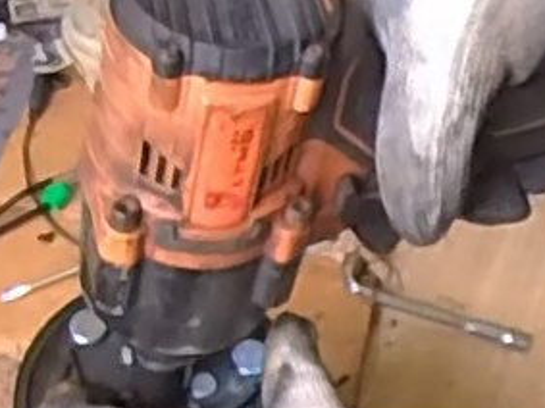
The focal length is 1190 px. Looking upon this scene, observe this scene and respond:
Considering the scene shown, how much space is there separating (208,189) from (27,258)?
1.386ft

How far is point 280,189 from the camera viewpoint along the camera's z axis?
364 millimetres

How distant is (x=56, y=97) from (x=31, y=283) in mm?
155

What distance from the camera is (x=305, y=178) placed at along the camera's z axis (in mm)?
374

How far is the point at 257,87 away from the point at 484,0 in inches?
2.74

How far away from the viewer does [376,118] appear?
1.193 feet

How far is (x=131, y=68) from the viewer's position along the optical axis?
1.083ft

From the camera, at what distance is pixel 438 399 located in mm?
716

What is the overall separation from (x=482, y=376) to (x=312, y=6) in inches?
17.16

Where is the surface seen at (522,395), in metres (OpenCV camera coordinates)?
(0.147, 0.113, 0.719)

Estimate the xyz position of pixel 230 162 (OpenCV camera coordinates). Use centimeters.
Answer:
(-1.2, -1.2, 34.0)

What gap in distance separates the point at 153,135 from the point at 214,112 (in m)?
0.023

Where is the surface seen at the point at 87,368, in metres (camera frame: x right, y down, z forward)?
(-0.075, 0.067, 0.477)

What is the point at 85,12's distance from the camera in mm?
803

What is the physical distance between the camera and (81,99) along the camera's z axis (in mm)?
820

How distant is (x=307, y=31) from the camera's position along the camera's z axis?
1.064ft

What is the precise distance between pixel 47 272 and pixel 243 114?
1.423 feet

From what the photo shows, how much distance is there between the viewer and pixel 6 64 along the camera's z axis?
85.5 centimetres
